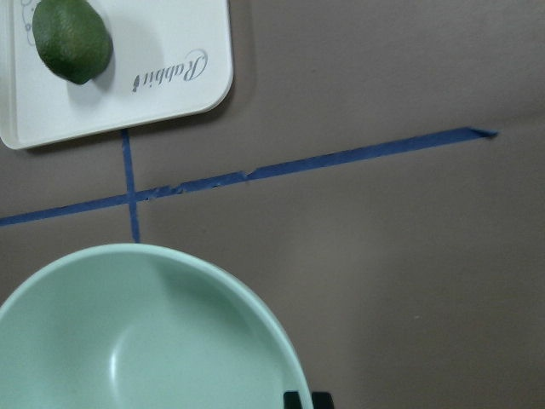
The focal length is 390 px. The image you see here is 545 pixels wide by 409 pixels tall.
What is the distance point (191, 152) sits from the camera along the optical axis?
1.203 feet

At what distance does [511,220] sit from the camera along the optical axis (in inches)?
10.48

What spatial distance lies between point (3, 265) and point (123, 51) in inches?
11.35

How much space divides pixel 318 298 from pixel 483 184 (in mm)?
149

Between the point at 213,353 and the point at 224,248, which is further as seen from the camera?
the point at 224,248

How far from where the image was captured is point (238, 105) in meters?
0.35

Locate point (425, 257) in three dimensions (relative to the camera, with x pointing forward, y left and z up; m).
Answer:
(0.287, -0.111, -0.040)

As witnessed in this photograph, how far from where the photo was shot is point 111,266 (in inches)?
7.00

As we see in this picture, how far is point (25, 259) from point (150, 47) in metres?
0.28

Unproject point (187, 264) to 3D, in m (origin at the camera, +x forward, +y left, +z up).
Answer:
(0.177, 0.038, -0.028)

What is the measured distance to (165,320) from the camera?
18.9 cm

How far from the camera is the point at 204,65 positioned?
36.0 centimetres

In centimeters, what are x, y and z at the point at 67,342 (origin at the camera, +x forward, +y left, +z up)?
(18.7, 9.8, -6.6)

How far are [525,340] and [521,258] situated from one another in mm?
54

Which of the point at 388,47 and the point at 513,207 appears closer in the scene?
the point at 513,207

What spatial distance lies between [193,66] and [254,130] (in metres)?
0.09

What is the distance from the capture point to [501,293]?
268 millimetres

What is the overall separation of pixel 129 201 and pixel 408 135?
0.27 m

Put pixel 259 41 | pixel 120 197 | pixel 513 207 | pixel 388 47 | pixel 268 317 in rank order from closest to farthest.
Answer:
pixel 268 317 < pixel 513 207 < pixel 388 47 < pixel 259 41 < pixel 120 197

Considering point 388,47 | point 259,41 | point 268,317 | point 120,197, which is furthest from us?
point 120,197

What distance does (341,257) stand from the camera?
0.31 meters

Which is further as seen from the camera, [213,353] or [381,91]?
[381,91]

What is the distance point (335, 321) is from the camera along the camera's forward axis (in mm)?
312
